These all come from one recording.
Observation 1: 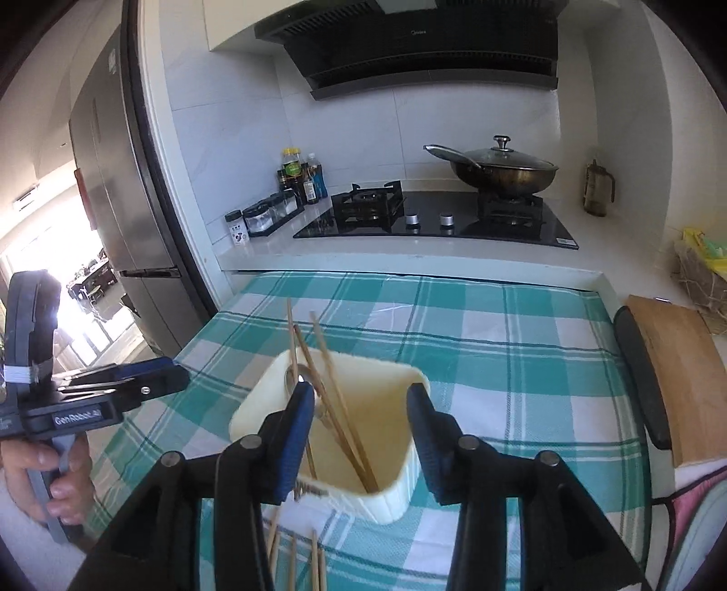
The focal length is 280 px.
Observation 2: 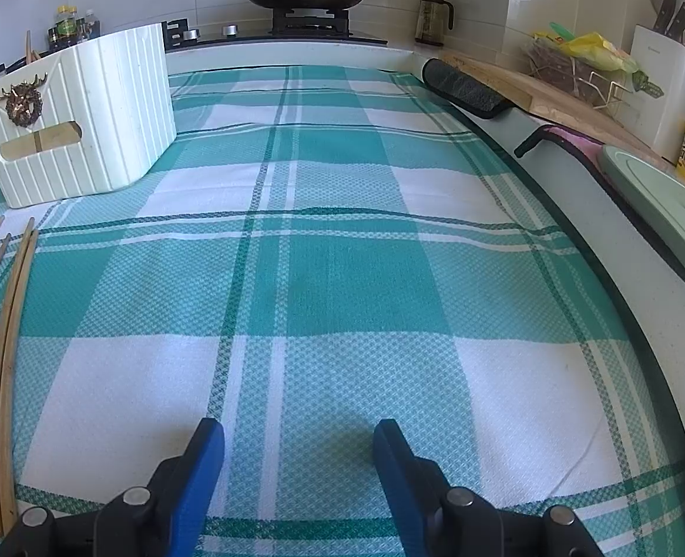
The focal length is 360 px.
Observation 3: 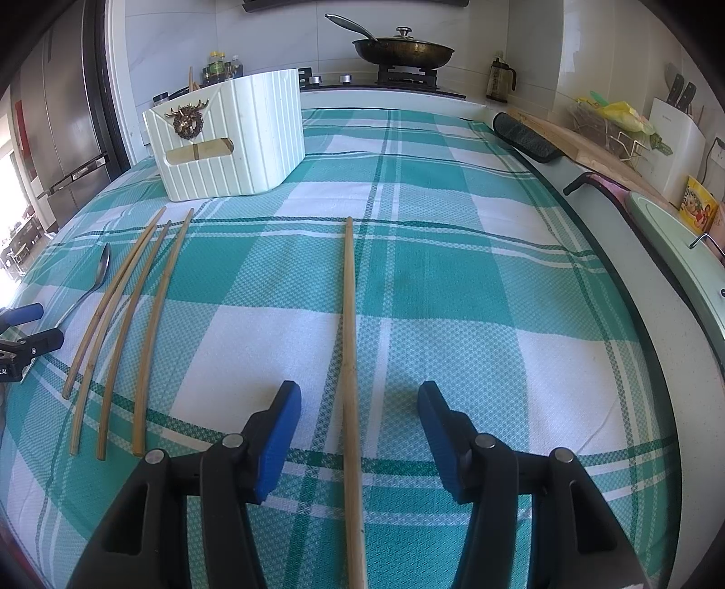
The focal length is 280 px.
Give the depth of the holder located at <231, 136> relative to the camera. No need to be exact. Around 0.20 meters.
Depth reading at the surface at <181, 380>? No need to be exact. It's roughly 0.12 meters from the lens.
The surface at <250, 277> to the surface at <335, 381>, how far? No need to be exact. Just about 0.09 meters.
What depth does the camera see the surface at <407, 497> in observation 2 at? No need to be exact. 0.07 meters or so.
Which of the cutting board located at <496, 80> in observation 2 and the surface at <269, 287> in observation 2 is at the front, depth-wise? I'd say the surface at <269, 287> in observation 2.
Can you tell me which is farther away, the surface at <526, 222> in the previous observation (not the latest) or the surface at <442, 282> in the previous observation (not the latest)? The surface at <526, 222> in the previous observation (not the latest) is farther.
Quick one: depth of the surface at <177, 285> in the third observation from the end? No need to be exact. About 0.88 meters from the camera.
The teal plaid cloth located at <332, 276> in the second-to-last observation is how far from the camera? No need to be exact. Approximately 0.18 meters.
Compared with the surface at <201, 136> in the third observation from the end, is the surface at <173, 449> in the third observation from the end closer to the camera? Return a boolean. True
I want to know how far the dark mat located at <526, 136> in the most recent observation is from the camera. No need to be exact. 0.30 meters, roughly.
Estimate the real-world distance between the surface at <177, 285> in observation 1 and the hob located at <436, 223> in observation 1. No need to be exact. approx 0.90 meters
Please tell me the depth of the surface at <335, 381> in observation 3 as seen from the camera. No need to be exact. Maybe 0.13 meters.
